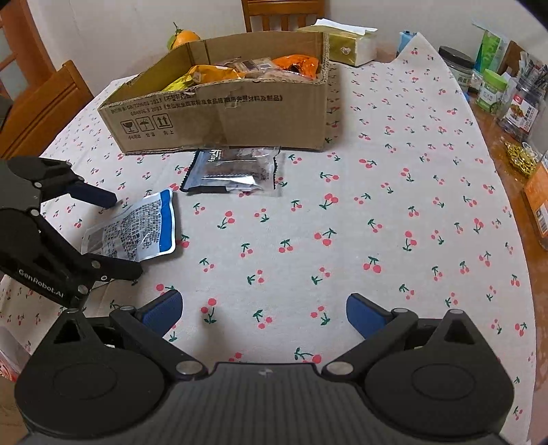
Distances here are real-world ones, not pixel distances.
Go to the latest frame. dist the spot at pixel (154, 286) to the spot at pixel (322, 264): 130 millimeters.
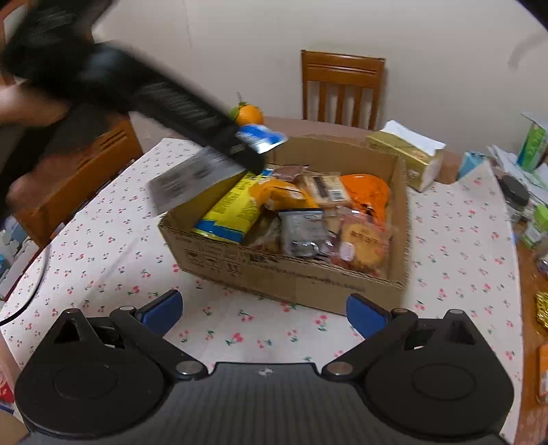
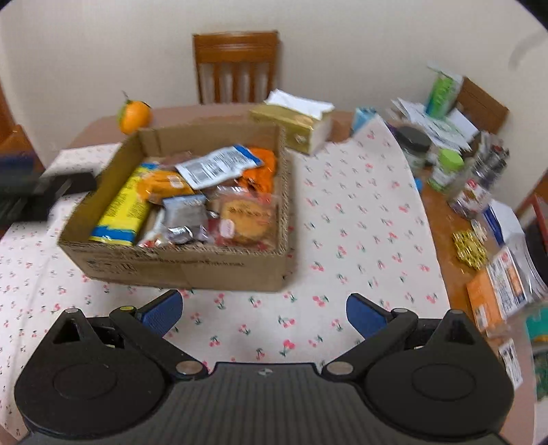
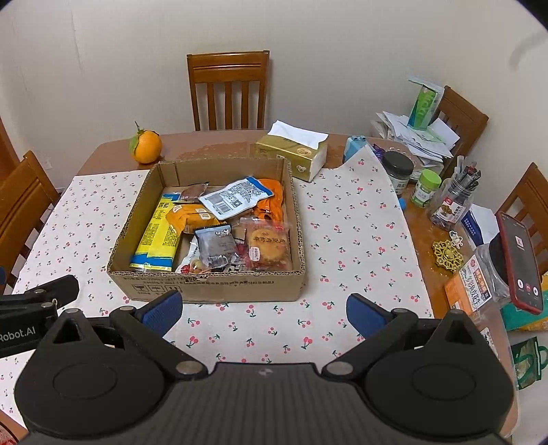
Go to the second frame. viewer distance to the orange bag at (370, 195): 332 millimeters.
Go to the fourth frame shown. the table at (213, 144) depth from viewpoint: 619 millimeters.
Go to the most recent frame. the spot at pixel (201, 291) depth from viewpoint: 314 millimeters.
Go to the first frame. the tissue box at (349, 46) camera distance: 332 millimeters.
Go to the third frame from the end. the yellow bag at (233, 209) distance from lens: 330 millimeters.
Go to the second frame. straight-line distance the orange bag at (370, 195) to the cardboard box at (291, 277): 186 millimeters.
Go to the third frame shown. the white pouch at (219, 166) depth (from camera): 351 millimeters.
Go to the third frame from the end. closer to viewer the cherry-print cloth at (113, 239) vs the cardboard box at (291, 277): The cardboard box.
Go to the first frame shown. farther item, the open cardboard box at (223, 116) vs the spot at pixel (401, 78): The spot at pixel (401, 78).
